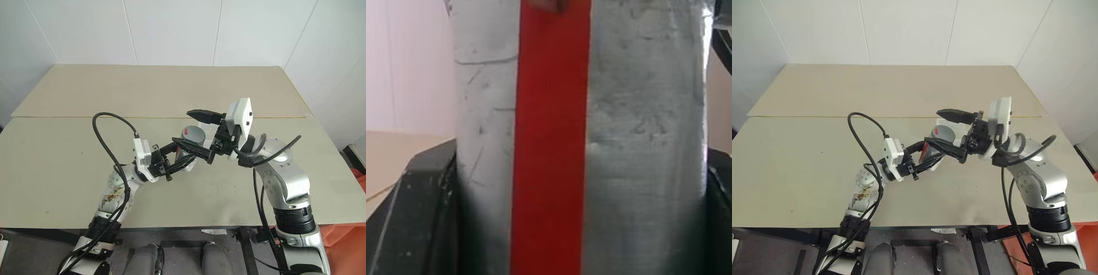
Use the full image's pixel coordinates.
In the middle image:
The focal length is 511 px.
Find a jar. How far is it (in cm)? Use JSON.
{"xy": [579, 203], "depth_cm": 6.4}
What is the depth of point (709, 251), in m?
0.071
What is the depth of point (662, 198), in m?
0.067
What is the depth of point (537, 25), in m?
0.065
